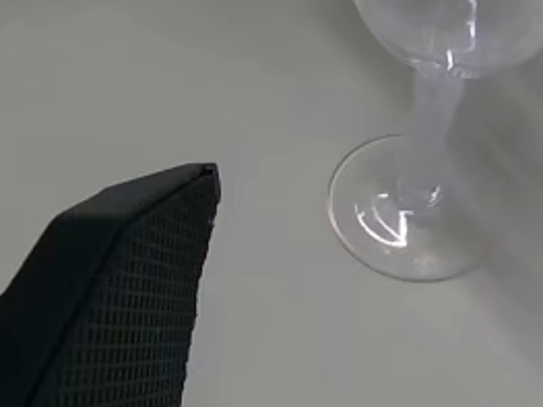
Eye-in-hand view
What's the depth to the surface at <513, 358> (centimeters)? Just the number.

28.1

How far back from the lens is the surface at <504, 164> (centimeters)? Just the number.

33.0

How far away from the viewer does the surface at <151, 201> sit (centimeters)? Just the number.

8.9

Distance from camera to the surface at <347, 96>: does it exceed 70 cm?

No

